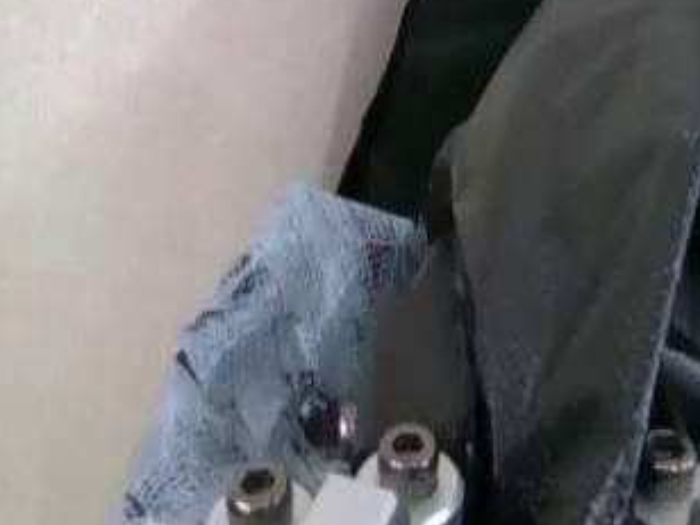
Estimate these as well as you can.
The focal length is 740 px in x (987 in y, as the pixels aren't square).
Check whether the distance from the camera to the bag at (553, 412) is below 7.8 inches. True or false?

True

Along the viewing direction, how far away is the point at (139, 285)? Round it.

Roughly 14 inches

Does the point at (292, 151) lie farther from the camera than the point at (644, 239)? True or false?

True

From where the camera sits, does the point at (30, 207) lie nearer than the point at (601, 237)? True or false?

False

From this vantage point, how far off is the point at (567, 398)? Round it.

Roughly 4 inches

